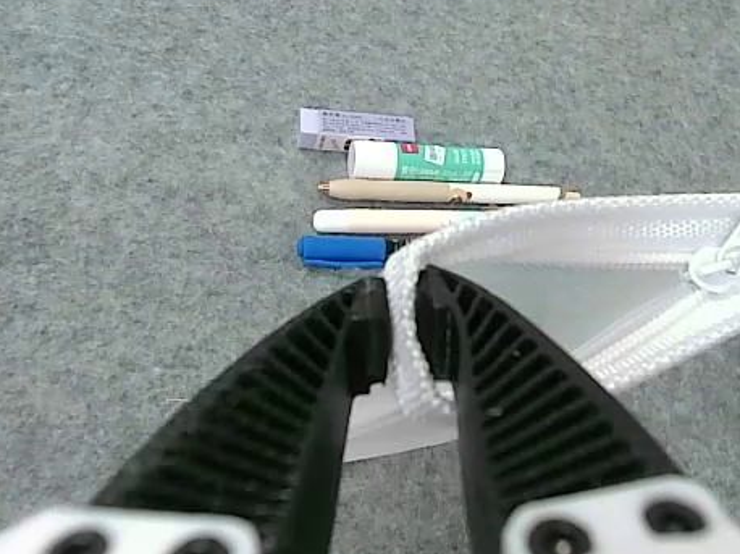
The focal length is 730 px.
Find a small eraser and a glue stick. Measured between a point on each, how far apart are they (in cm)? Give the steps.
Small eraser: pixel (336, 126), depth ≈ 34.5 cm
Glue stick: pixel (424, 160), depth ≈ 34.7 cm
Gap in the image plane ≈ 4.4 cm
Depth gap = 34.7 − 34.5 = 0.2 cm
Distance = √(gap in the image plane² + depth gap²) = √(4.4² + 0.2²) = 4.4 cm
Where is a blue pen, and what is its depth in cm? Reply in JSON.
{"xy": [343, 251], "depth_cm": 31.5}
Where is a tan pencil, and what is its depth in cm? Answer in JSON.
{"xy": [443, 191], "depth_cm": 34.5}
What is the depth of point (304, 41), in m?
0.363
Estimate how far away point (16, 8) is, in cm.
32.6
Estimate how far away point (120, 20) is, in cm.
33.9
